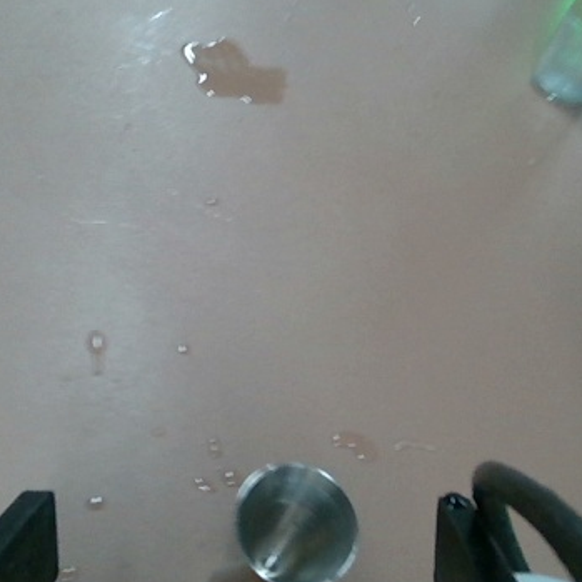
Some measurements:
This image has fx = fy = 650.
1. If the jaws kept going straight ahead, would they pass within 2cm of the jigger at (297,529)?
Nope.
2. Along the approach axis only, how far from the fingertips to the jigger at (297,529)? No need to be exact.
The jigger at (297,529) is 4in ahead.
